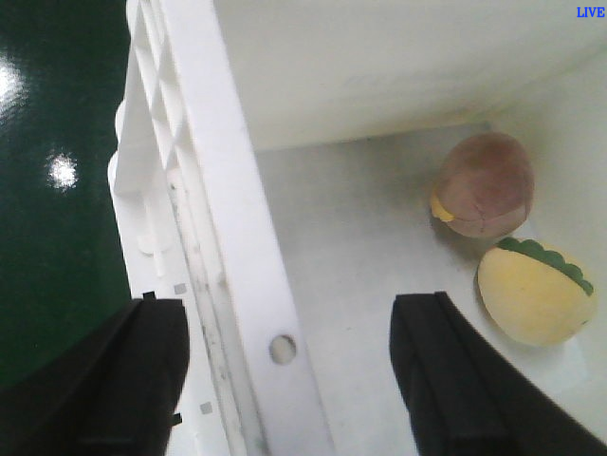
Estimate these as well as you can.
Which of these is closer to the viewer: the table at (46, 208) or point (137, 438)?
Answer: point (137, 438)
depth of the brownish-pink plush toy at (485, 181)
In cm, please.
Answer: 35.4
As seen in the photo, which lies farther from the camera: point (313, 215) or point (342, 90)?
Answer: point (313, 215)
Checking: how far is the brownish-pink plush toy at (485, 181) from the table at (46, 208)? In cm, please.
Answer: 33.0
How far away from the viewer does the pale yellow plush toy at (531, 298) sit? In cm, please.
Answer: 34.4
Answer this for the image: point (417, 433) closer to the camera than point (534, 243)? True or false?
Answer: True.
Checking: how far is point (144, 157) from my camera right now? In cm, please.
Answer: 28.5
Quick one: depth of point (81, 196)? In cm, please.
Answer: 35.5
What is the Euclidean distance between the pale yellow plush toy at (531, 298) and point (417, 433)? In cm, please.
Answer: 29.6
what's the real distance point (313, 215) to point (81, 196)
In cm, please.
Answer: 17.7
